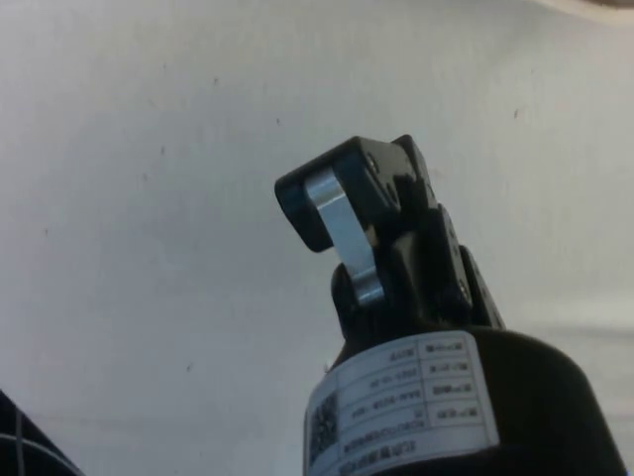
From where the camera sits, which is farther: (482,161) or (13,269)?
(13,269)

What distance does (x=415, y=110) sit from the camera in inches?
18.91

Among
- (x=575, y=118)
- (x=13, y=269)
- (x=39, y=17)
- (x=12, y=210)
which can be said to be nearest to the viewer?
(x=39, y=17)

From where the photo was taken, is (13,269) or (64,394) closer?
(13,269)

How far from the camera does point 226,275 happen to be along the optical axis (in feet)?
1.935

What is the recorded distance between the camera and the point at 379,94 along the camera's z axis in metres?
0.472

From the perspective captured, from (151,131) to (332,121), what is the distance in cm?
14.8

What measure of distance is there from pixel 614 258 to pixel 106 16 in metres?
0.486

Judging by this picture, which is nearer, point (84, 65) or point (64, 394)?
point (84, 65)

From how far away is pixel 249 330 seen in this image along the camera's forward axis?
0.638 m

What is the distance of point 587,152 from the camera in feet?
1.655

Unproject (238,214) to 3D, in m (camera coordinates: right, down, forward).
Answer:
(-0.073, -0.031, 0.544)

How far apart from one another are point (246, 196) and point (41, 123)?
173 millimetres

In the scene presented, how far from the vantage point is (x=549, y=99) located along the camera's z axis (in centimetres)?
47.5

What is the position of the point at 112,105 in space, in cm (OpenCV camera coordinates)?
(-16.3, -11.3, 47.8)

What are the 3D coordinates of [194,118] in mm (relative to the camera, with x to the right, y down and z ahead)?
(-100, -104, 484)

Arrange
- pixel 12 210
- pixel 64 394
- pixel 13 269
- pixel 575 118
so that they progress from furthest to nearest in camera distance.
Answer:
pixel 64 394, pixel 13 269, pixel 12 210, pixel 575 118

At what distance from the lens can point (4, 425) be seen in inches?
29.39

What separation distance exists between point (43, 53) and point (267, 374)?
397 millimetres

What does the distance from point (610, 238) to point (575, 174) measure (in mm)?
86

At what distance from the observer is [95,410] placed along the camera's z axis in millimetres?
724

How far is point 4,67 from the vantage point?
458 millimetres
